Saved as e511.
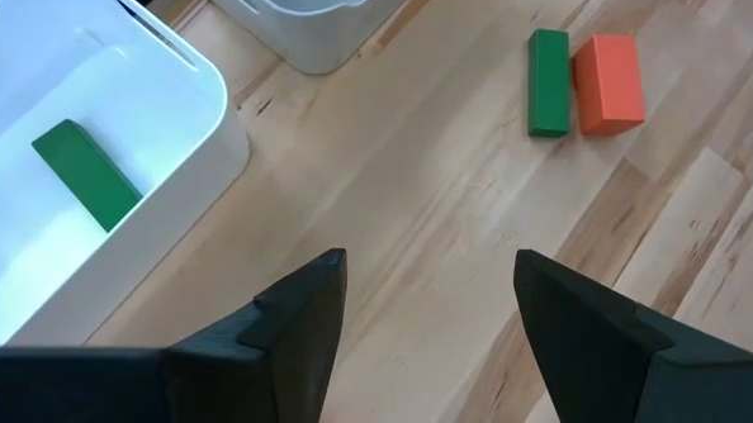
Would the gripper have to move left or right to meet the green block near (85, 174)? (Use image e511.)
Left
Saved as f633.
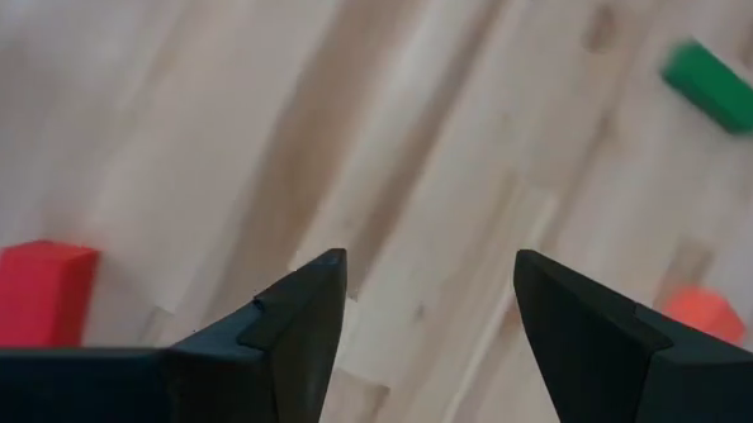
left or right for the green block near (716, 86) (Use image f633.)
Right
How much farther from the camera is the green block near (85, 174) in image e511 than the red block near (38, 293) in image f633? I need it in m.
0.055 m
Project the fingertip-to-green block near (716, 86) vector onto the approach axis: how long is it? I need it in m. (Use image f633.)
0.174 m
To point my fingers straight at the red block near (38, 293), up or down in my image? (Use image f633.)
Down
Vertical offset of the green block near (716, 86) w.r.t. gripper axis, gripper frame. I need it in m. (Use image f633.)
Up 0.034 m
